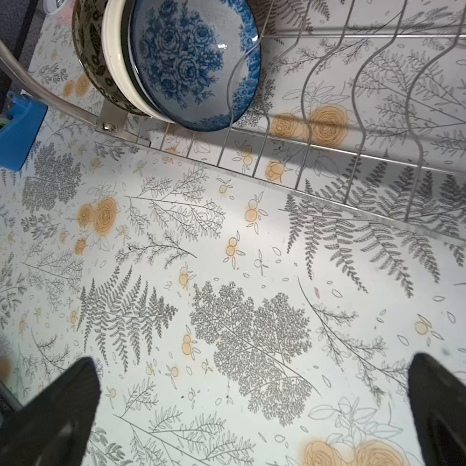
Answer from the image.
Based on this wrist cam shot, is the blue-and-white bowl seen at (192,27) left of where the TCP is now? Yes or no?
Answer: Yes.
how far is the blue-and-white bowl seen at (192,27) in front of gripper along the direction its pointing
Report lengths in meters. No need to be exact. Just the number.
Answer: 0.25
